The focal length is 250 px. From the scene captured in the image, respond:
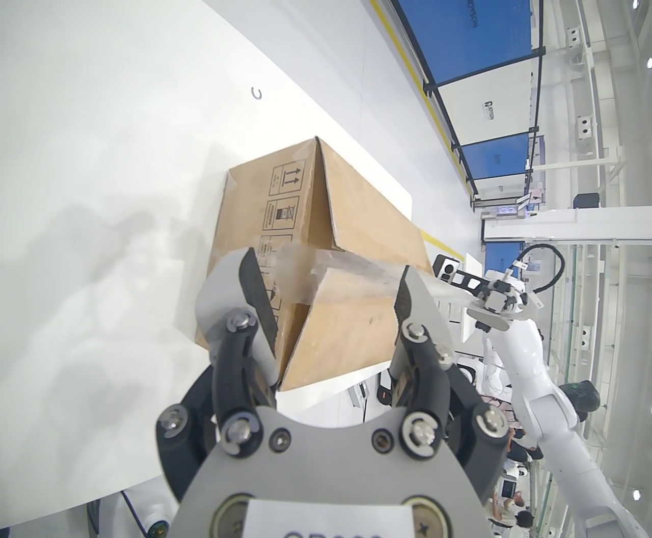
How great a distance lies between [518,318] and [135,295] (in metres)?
0.51

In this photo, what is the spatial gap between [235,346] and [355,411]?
1.97 m

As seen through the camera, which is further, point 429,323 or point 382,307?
point 382,307

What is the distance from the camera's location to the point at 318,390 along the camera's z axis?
1.606 ft

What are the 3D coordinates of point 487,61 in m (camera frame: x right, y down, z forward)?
(1.477, -2.000, 2.186)

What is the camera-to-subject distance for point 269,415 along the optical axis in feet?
0.20

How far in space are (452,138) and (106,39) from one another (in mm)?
4198

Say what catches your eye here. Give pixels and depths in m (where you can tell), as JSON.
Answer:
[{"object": "tape", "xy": [356, 270]}, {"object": "box", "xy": [356, 219], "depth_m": 0.244}]

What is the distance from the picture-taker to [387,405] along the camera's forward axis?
7.013 feet

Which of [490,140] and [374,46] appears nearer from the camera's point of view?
[374,46]

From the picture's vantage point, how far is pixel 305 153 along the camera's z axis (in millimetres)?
236

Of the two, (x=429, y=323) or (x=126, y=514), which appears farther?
(x=126, y=514)

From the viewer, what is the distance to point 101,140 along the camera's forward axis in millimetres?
222

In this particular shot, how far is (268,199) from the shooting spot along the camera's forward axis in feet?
0.84

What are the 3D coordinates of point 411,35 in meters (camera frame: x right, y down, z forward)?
(0.702, -2.110, 2.075)

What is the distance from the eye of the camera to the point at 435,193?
10.015 feet

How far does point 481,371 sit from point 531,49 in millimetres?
2813

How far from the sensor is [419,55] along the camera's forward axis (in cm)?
225.7
